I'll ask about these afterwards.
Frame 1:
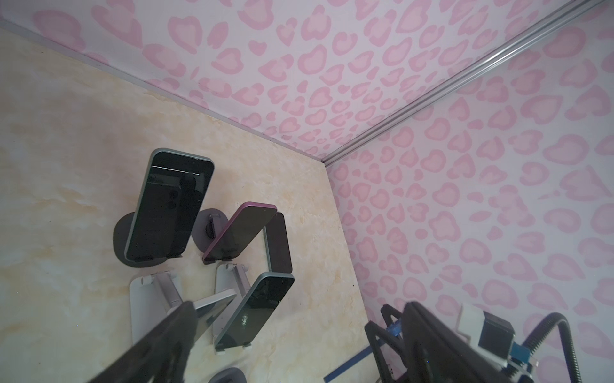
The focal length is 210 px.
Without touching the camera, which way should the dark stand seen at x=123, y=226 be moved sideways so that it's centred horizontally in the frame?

right

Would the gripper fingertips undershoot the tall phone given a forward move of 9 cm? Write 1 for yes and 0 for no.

1

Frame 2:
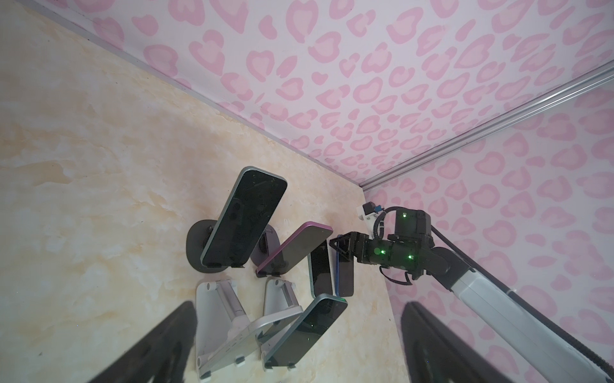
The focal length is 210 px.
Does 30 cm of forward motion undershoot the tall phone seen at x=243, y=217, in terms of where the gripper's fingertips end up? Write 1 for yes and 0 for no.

0

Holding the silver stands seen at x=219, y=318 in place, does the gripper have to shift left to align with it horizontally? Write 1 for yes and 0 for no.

1

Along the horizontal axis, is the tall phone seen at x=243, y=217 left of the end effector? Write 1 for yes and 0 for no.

1

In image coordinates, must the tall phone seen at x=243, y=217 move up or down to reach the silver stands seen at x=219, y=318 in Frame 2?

down

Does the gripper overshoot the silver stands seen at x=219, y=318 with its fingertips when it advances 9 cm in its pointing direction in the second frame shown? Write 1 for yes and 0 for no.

0

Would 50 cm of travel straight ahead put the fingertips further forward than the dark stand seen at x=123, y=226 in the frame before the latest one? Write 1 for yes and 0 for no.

1

